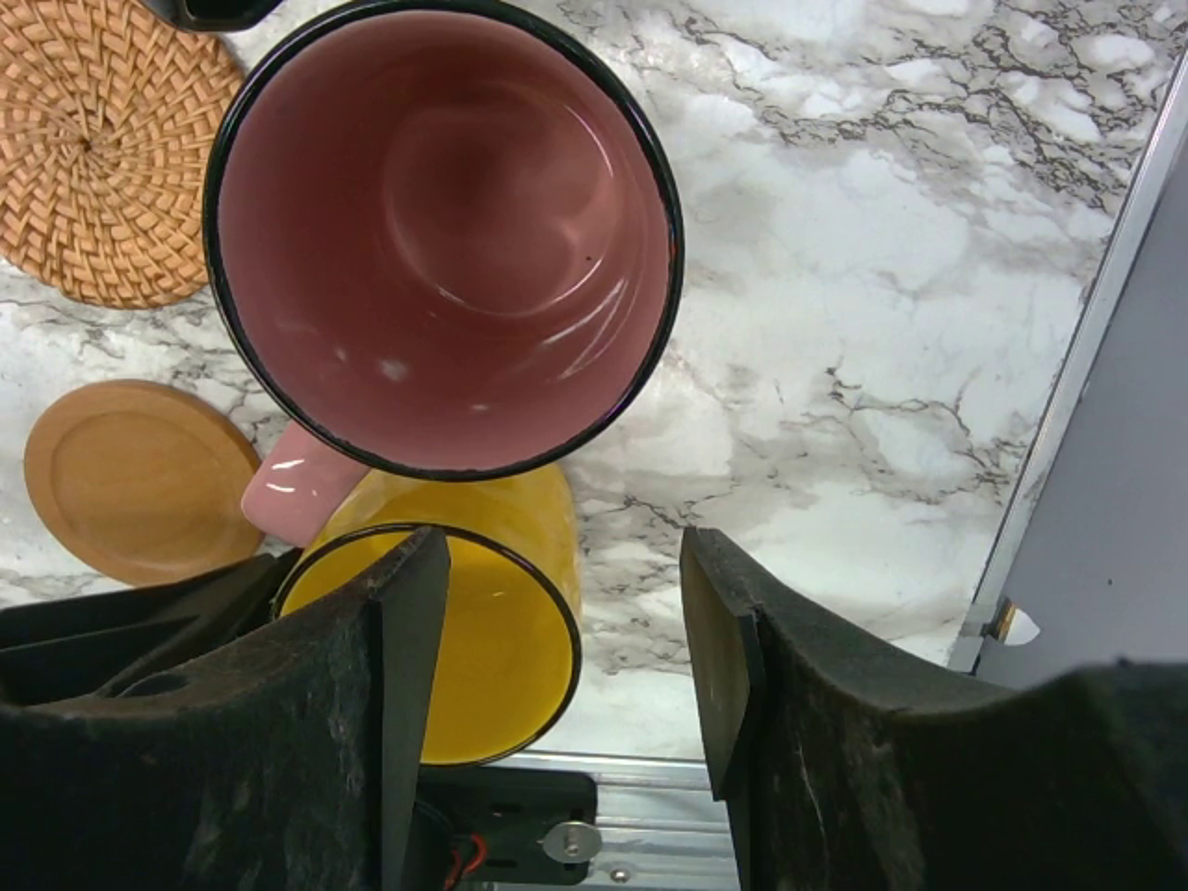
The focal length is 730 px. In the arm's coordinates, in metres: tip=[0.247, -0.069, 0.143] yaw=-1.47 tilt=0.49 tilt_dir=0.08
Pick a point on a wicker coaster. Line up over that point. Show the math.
Wicker coaster: at (114, 97)
Where the gripper would land: (568, 365)
Offset right in the picture ≈ -0.141 m
Offset up in the picture ≈ 0.089 m
Picture right, in the arm's axes = (cos(yaw), sin(yaw)) = (cos(-1.47), sin(-1.47)) = (0.101, -0.995)
Picture up, in the arm's axes = (-sin(yaw), cos(yaw)) = (0.995, 0.101)
Move = offset right × picture right + offset up × picture up = -0.141 × (0.101, -0.995) + 0.089 × (0.995, 0.101) = (0.074, 0.149) m
Target = tip + move = (0.247, -0.069) + (0.074, 0.149) = (0.321, 0.080) m
Distance to move = √(0.074² + 0.149²) = 0.166 m
Already lined up (within 0.02 m)? 0.166 ≥ 0.02, so no
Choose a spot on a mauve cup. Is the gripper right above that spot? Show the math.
Mauve cup: at (448, 245)
Where the gripper would land: (568, 365)
Offset right in the picture ≈ -0.038 m
Offset up in the picture ≈ 0.044 m
Picture right, in the arm's axes = (cos(yaw), sin(yaw)) = (cos(-1.47), sin(-1.47)) = (0.101, -0.995)
Picture up, in the arm's axes = (-sin(yaw), cos(yaw)) = (0.995, 0.101)
Move = offset right × picture right + offset up × picture up = -0.038 × (0.101, -0.995) + 0.044 × (0.995, 0.101) = (0.040, 0.042) m
Target = tip + move = (0.247, -0.069) + (0.040, 0.042) = (0.287, -0.027) m
Distance to move = √(0.040² + 0.042²) = 0.058 m
Lined up (within 0.02 m)? 0.058 ≥ 0.02, so no
